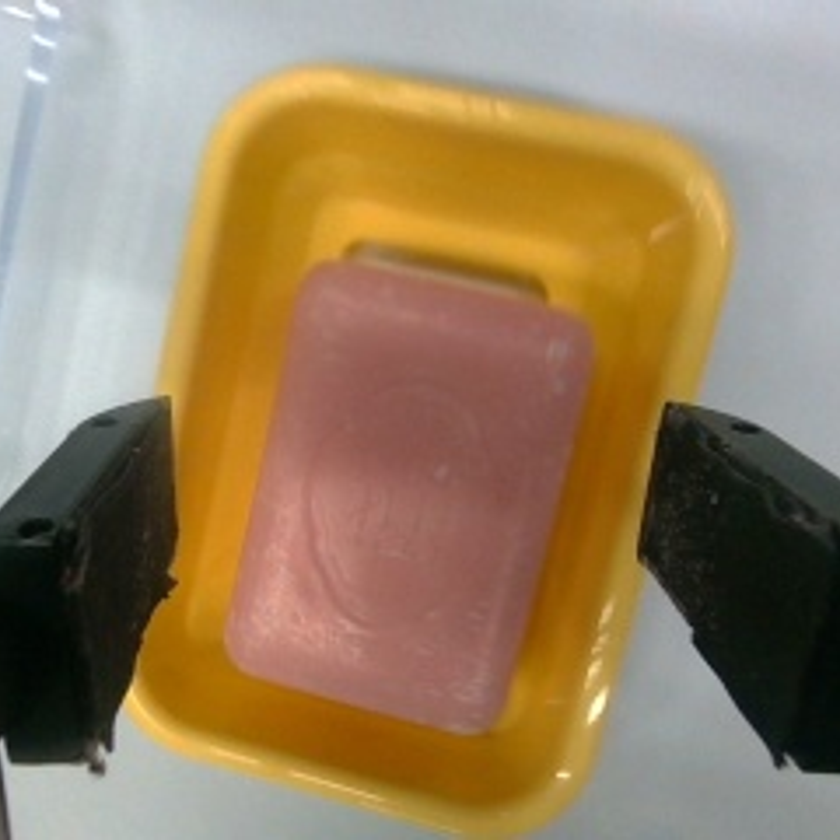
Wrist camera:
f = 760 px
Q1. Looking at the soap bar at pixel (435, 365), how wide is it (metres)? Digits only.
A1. 0.050

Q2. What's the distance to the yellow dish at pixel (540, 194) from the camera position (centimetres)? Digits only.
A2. 14.1

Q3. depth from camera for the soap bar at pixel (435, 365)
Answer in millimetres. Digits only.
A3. 127

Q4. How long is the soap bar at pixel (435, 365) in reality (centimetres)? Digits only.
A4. 7.5

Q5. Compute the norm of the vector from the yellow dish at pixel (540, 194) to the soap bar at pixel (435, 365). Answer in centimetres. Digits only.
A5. 4.2

